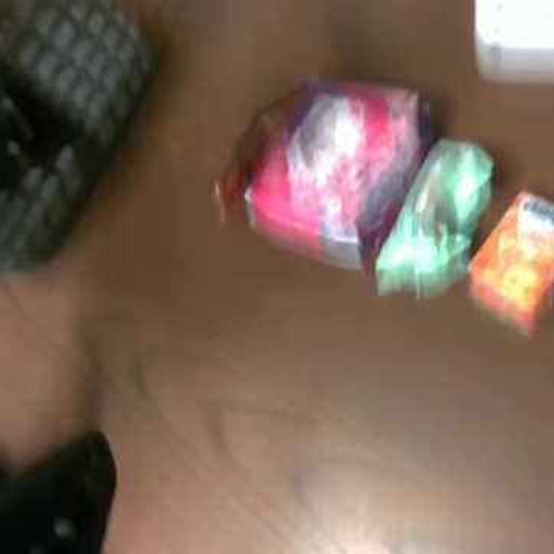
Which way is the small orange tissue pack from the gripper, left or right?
right

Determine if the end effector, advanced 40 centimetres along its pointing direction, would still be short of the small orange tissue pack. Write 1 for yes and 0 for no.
0

